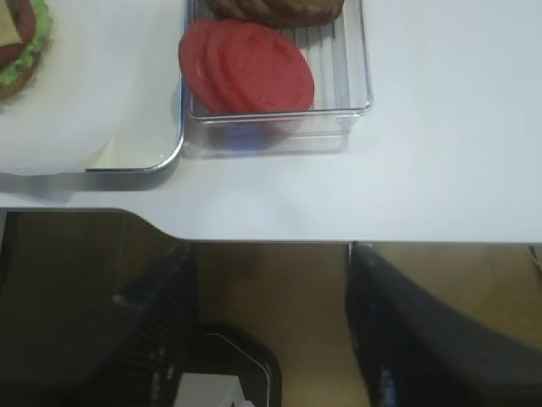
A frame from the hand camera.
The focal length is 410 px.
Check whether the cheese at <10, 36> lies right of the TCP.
no

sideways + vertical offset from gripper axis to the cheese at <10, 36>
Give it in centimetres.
left: 20.1 cm; up: 6.1 cm

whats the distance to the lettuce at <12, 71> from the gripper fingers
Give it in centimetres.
31.9 cm

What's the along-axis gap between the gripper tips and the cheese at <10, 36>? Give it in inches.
9.4 in

